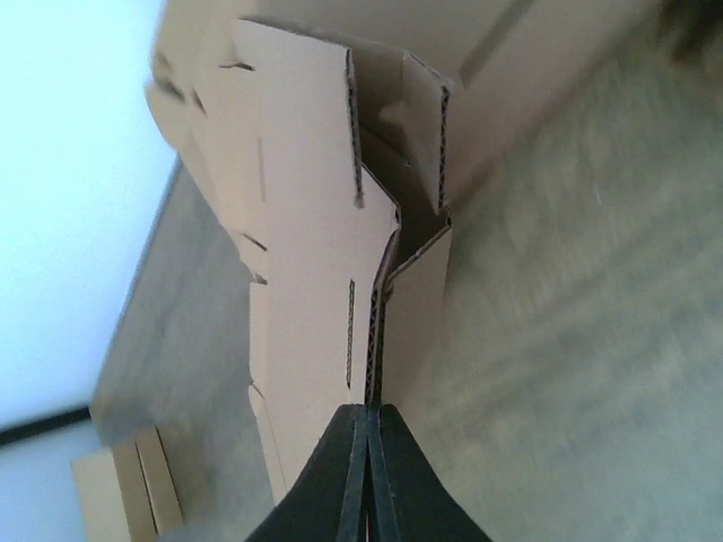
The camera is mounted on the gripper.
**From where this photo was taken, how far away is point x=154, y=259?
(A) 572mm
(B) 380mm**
(A)

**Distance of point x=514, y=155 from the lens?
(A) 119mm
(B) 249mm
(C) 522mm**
(B)

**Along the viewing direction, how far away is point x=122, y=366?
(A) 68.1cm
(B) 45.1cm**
(A)

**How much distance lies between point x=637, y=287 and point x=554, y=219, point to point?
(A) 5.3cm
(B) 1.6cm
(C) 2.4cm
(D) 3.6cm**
(A)

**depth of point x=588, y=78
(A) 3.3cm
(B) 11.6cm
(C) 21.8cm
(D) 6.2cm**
(C)

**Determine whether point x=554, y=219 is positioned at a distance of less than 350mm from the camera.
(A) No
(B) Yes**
(B)

